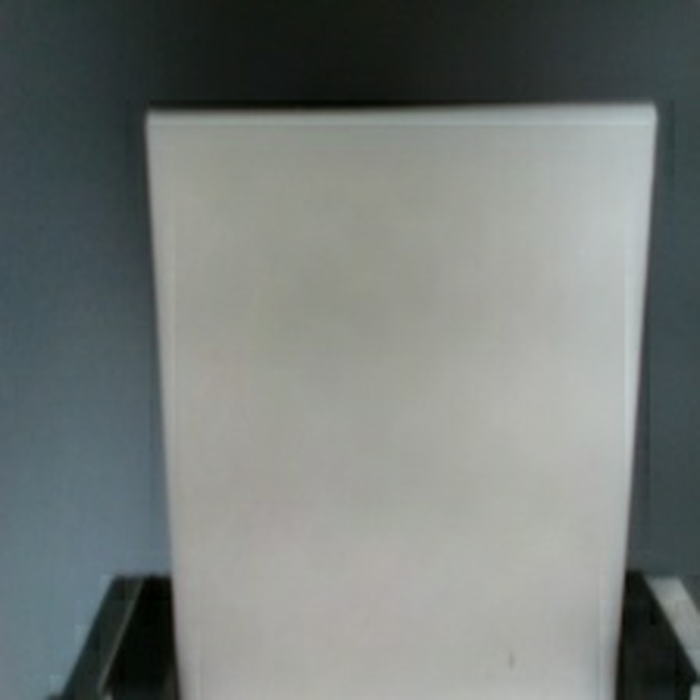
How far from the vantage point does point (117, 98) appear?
4.62 inches

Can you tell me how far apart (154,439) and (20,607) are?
0.046m

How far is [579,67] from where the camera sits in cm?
12.1

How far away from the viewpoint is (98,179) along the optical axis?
120 mm

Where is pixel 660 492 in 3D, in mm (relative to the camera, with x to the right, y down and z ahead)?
(85, 23, 138)

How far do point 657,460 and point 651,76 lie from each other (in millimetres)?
58

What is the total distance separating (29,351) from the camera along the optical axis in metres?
0.124

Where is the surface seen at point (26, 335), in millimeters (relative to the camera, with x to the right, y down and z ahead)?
(-82, -1, 124)

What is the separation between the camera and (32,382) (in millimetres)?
126

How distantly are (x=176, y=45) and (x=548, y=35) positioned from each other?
8.9 centimetres

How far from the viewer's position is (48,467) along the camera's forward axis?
129mm

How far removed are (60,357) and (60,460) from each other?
0.052 ft

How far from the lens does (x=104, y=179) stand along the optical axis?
0.120 metres

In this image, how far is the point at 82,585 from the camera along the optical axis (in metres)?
0.133

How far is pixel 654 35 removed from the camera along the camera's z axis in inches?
4.80

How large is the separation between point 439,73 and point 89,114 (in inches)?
3.29

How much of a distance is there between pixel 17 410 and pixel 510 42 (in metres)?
0.134

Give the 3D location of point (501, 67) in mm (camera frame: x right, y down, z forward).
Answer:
(36, -38, 121)
